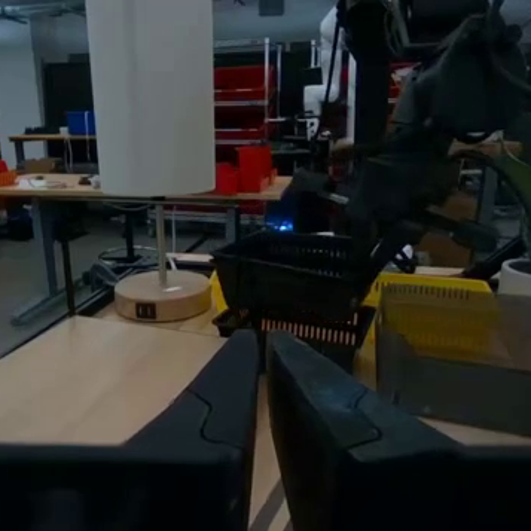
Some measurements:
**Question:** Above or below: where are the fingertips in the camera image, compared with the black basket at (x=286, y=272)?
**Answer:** below

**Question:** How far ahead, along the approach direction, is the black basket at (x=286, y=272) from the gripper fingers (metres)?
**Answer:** around 0.351 m

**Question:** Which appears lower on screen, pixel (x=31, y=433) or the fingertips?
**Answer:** pixel (x=31, y=433)

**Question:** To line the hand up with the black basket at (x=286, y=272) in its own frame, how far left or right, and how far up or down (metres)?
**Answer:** 0.049 m to the right / 0.108 m down

